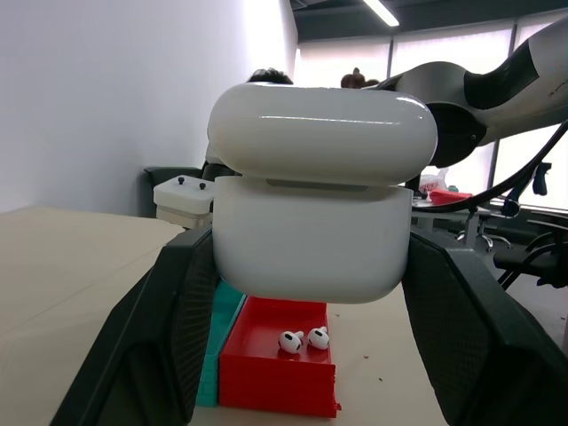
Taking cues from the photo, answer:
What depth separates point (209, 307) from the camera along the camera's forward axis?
0.086m

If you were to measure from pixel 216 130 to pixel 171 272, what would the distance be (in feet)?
0.107

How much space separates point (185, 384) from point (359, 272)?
4.5 cm

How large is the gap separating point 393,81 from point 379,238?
285 millimetres

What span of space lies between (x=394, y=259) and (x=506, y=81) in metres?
0.267

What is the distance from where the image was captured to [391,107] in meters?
0.075

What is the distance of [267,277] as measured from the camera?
86 millimetres

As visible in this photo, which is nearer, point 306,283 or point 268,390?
point 306,283

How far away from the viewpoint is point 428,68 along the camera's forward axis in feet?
0.976

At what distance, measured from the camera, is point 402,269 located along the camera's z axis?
0.286ft

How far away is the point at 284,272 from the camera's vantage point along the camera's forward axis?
3.37 inches

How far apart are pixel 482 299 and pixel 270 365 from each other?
187 millimetres

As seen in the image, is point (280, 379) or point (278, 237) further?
point (280, 379)

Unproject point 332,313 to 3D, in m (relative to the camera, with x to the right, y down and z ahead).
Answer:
(0.054, 0.110, 0.389)

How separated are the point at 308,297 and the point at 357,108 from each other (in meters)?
0.046

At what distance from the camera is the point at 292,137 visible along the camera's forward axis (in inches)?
2.92

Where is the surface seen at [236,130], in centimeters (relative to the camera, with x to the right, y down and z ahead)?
(-1.0, -1.8, 7.6)

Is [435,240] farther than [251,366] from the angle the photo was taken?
No

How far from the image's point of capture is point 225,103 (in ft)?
0.254

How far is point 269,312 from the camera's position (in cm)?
34.3

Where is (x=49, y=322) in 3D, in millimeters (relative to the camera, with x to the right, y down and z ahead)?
(-216, 100, 318)
